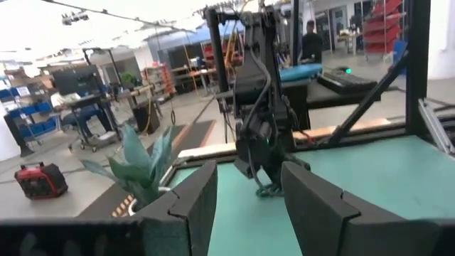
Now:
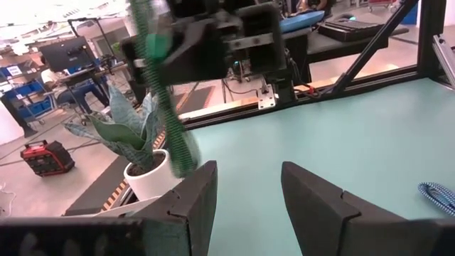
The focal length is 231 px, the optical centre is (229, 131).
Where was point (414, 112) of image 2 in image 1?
[404, 168]
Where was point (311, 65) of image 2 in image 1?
[310, 111]
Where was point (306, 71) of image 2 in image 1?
[304, 118]
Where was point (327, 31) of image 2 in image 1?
[325, 82]
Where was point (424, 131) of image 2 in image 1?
[412, 188]
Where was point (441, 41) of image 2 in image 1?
[425, 105]
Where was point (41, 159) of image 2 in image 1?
[34, 181]
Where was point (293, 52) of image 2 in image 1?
[294, 102]
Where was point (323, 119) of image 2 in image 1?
[320, 167]
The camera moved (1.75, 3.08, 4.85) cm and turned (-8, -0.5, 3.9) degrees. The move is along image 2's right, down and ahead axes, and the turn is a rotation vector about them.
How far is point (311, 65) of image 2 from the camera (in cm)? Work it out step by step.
Match in image 1: (310, 111)
Lens distortion: small
Corrected for the turn = (310, 111) rotated by (8, 0.5, -3.9) degrees = (312, 72)
Parallax in y = 72 − 65 = 7 px, too small to triangulate
Estimated depth ≈ 140.9 cm
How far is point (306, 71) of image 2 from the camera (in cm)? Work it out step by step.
Match in image 1: (304, 118)
Lens distortion: small
Corrected for the turn = (304, 118) rotated by (8, 0.5, -3.9) degrees = (306, 80)
Parallax in y = 80 − 71 = 9 px, too small to triangulate
Estimated depth ≈ 135.1 cm
